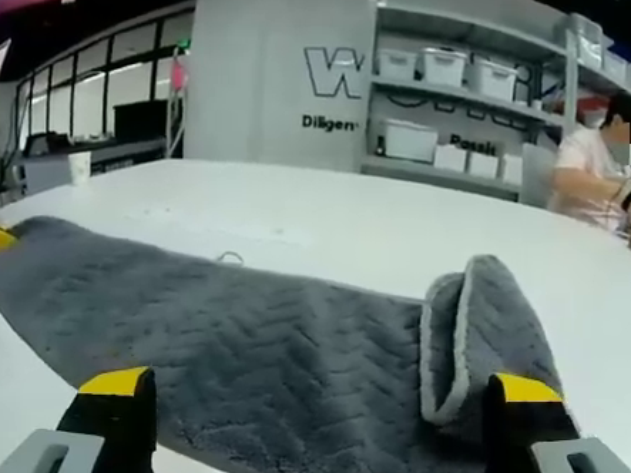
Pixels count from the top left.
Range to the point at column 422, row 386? Roughly 0.15 meters from the viewpoint.
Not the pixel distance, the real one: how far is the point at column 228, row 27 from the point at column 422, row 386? Looks like 3.05 meters.
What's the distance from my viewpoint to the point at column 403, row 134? About 2.04 meters.
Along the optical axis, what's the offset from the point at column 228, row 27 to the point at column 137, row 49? By about 0.84 meters.
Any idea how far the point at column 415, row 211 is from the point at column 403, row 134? They're about 1.68 meters apart.
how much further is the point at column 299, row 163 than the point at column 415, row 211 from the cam It's 2.12 meters farther away.
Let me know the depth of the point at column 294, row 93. Close to 2.48 meters.
